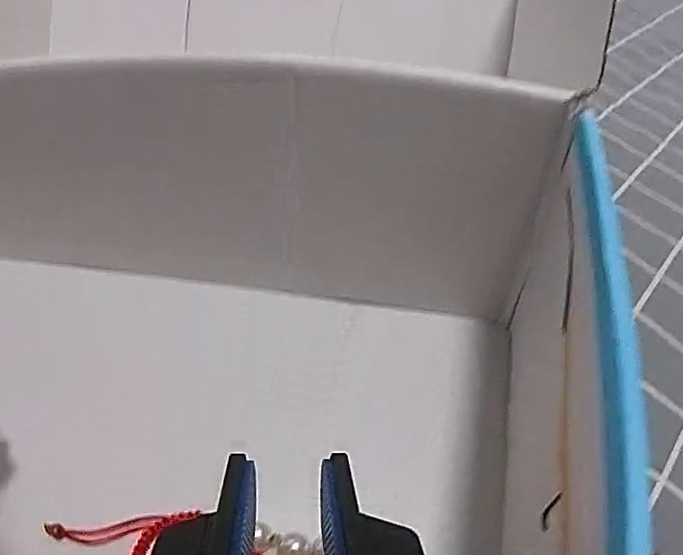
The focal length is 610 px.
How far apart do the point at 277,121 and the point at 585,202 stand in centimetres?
10.6

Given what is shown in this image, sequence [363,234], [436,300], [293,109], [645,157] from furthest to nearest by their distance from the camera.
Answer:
[645,157], [436,300], [363,234], [293,109]

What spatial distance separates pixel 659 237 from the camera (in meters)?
0.324

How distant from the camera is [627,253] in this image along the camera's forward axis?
31.2 centimetres

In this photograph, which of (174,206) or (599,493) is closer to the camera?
(599,493)

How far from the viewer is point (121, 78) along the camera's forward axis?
7.83 inches

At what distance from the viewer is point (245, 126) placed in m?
0.210

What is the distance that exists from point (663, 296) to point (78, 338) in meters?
0.295

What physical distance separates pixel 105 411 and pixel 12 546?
0.071 meters

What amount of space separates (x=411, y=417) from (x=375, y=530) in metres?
0.152

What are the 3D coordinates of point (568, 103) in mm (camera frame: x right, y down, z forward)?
(73, -56, 180)

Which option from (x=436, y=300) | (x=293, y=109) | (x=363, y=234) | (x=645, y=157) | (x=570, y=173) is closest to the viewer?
(x=570, y=173)

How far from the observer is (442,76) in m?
0.185

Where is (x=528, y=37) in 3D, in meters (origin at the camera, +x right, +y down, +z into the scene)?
(0.110, -0.140, 0.325)

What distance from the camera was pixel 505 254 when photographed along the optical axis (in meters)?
0.237

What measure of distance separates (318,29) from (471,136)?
24.4 cm

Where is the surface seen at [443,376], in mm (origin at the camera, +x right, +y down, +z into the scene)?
(43, 41, 253)

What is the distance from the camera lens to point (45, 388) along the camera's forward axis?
246 mm

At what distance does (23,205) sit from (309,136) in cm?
14.7

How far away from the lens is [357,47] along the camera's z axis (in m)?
0.400

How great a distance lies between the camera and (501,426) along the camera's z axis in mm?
238

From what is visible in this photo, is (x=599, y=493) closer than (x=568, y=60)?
Yes

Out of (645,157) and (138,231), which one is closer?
(138,231)
